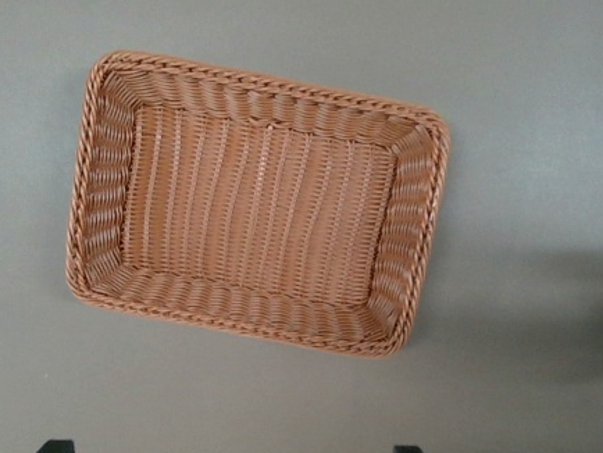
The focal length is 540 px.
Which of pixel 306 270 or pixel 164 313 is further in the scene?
pixel 306 270

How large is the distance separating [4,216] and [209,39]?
0.956 ft

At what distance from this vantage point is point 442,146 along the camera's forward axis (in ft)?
1.704

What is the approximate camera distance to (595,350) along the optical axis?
0.608 meters

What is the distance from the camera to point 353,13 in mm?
574

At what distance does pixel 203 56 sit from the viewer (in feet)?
1.869

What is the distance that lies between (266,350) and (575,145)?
397mm

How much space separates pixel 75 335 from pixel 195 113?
11.01 inches

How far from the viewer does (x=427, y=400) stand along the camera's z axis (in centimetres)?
60.4

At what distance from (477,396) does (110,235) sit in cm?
44.3

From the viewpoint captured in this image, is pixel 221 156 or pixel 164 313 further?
pixel 221 156

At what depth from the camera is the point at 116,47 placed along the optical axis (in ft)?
1.855

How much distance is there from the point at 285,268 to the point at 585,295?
331mm

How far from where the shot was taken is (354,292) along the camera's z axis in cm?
58.8

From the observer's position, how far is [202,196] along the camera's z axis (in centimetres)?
57.4

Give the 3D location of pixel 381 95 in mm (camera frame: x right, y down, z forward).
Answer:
(82, -136, 580)

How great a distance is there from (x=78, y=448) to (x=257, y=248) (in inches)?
12.43

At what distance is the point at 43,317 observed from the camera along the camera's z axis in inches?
22.85

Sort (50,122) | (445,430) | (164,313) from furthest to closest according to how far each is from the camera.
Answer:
(445,430) → (50,122) → (164,313)

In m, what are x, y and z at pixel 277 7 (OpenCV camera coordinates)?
(-0.026, -0.223, 0.570)

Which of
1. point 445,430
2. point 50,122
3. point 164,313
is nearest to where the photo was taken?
point 164,313

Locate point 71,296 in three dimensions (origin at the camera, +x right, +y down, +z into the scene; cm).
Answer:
(-25.6, 7.8, 58.0)

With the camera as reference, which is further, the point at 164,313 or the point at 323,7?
the point at 323,7
